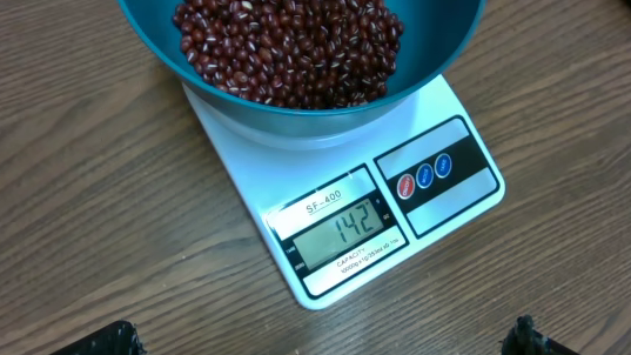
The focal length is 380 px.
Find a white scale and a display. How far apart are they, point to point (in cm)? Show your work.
White scale: pixel (361, 194), depth ≈ 22.8 cm
Display: pixel (353, 225), depth ≈ 22.5 cm
Difference across the image ≈ 1.9 cm
Depth difference = 22.8 − 22.5 = 0.3 cm
Straight-line distance = √(difference across the image² + depth difference²) = √(1.9² + 0.3²) = 1.9 cm
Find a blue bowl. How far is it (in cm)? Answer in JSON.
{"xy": [438, 18], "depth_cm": 20.4}
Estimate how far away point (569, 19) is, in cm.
30.1
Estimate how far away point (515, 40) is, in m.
0.291
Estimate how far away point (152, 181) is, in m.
0.236
